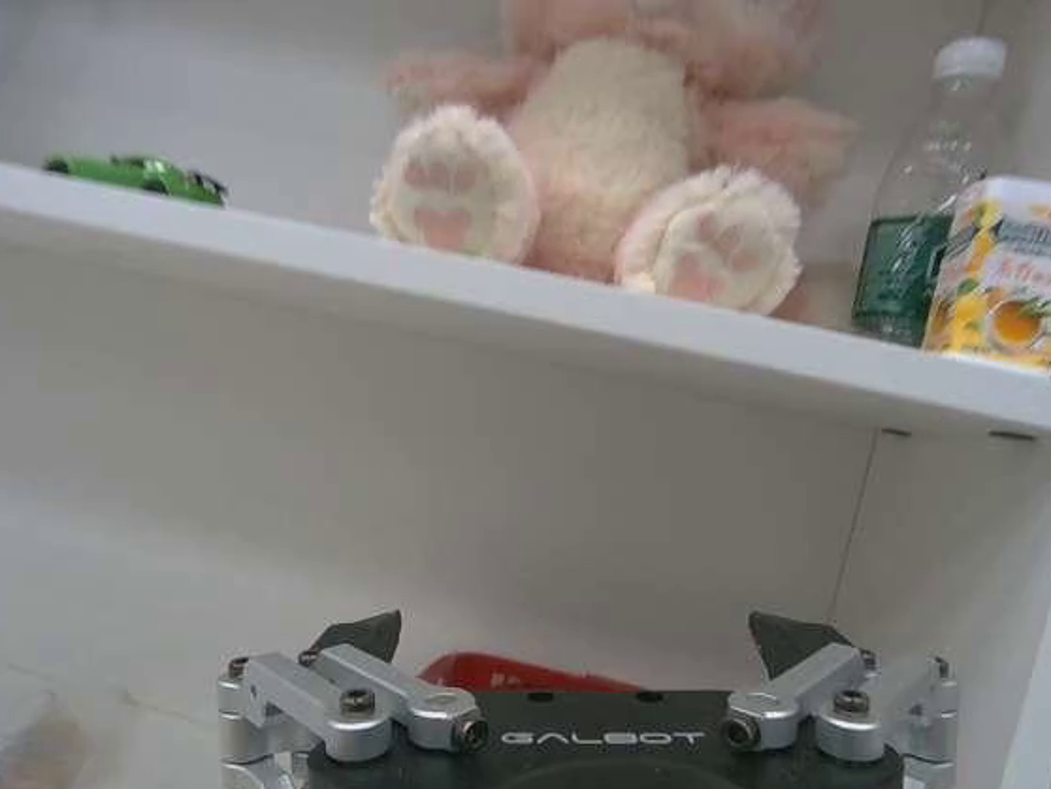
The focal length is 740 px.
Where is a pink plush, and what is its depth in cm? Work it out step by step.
Pixel: (635, 151)
Opposite edges: (404, 102), (840, 163)
Span in the image = √((840 - 404)² + (163 - 102)²) = 440 px
Real span ≈ 23.4 cm
Depth = focal length × real span / span in the image = 740 × 23.4 / 440 = 39.4 cm
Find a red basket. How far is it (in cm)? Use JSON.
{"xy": [460, 669], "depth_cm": 50.0}
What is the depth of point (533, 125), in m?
0.380
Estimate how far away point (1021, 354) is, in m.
0.292
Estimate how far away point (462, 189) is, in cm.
30.0
